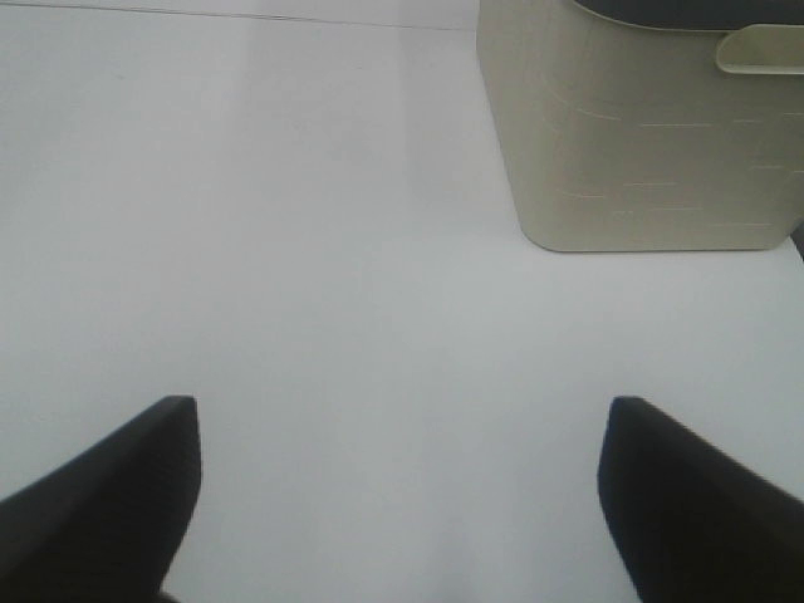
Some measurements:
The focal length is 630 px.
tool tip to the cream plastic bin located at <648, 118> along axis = 28.9 centimeters
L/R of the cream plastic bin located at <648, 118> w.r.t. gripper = right
